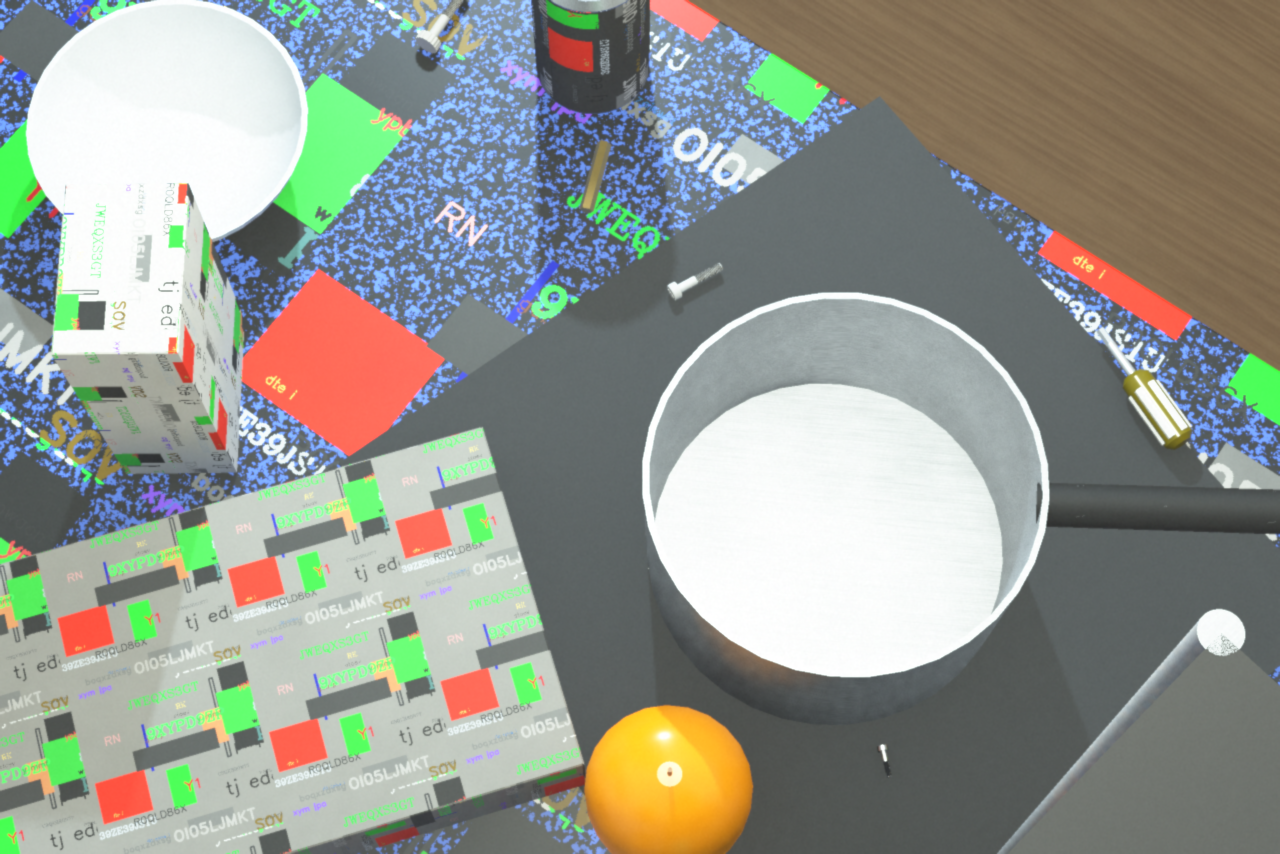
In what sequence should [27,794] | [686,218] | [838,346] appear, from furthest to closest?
[686,218], [838,346], [27,794]

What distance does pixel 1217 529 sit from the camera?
1105 millimetres

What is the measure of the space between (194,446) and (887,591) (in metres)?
0.376

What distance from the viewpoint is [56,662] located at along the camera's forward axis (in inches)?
45.39

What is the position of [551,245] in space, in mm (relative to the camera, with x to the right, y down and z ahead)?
(-50, -103, 1292)

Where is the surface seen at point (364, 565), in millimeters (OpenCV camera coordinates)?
(-142, 71, 1171)

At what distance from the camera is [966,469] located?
1240 millimetres

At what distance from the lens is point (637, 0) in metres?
1.223

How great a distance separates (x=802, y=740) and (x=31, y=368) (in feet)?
1.549

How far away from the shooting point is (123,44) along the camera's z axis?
1.300 meters

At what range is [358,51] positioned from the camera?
1335 millimetres

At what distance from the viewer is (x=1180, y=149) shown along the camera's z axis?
6.933 ft

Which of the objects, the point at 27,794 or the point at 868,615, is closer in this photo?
the point at 27,794

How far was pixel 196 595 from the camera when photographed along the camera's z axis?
45.89 inches

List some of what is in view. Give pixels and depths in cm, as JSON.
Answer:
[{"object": "bolt", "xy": [692, 281], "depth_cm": 127.5}, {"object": "screwdriver", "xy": [1151, 401], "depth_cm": 124.0}]

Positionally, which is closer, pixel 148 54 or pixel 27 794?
pixel 27 794

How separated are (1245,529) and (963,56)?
111.8 centimetres

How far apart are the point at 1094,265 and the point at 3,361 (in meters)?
0.614
